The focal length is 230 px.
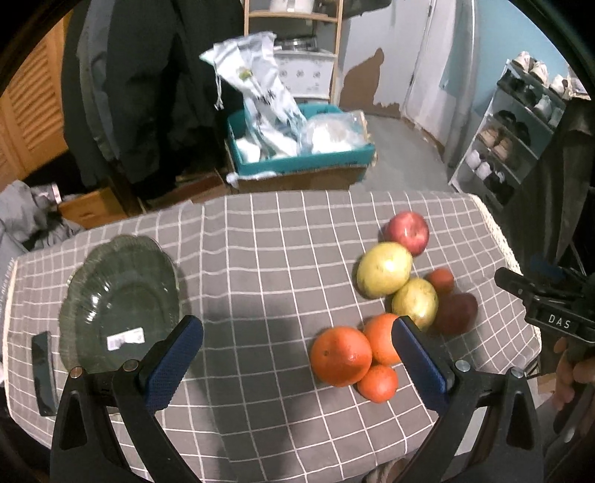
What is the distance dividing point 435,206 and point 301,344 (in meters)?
0.369

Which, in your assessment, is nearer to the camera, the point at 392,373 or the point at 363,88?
the point at 392,373

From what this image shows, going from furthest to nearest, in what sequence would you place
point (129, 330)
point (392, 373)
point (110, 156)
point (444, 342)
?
point (110, 156) → point (444, 342) → point (129, 330) → point (392, 373)

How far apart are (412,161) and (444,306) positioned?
1246mm

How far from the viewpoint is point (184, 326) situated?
0.297 ft

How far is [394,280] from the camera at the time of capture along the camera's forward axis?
26.3 centimetres

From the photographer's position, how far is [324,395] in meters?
0.222

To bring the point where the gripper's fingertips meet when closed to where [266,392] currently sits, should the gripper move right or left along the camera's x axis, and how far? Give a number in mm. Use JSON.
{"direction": "left", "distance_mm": 32}

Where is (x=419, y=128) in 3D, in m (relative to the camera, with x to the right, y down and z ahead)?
(1.001, -0.989, 1.458)

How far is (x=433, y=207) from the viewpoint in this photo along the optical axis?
0.394 metres

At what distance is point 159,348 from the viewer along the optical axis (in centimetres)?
7.4

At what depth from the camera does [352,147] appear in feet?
1.772

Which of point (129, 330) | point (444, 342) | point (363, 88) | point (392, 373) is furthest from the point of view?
point (363, 88)

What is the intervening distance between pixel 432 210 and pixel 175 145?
0.669m

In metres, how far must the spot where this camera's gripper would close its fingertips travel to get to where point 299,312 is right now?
0.156

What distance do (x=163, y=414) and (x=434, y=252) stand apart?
19.20 inches

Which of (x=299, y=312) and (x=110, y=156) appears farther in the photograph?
(x=110, y=156)

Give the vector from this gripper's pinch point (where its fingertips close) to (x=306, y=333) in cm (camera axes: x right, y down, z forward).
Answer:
(1.3, 6.7, 13.6)

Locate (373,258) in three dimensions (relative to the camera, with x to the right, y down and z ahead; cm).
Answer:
(9.8, 1.0, 27.8)

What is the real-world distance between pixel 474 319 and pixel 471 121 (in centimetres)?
145.7

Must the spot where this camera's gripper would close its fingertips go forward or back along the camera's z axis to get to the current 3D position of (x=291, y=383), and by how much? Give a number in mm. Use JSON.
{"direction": "forward", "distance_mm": 96}

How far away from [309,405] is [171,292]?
21.6 cm

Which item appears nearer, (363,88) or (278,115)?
(278,115)

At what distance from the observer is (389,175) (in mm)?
1072

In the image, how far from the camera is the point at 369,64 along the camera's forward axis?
116.1cm

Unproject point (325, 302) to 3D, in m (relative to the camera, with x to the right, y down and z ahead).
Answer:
(0.038, 0.069, 0.294)

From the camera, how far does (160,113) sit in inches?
16.84
